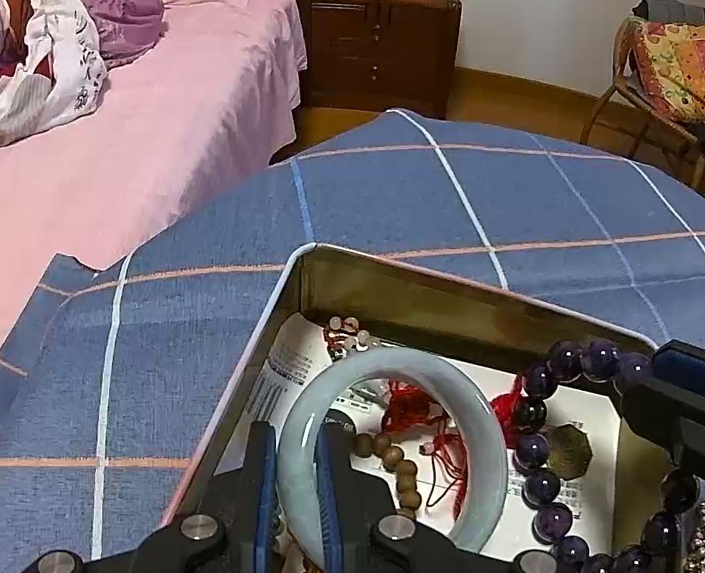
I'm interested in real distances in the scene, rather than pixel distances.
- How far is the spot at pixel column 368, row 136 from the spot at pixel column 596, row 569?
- Approx. 266 millimetres.
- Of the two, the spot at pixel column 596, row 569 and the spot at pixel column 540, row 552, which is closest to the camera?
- The spot at pixel column 540, row 552.
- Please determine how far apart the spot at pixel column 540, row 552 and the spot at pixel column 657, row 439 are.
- Approx. 65 millimetres.
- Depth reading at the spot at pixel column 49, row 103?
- Approx. 585 millimetres.
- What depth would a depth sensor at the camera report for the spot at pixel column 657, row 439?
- Approx. 106 millimetres.
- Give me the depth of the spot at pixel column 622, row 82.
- Approx. 1092 millimetres.
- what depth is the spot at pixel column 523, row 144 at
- Approx. 310 millimetres.
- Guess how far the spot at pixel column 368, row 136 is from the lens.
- Approx. 292 millimetres.
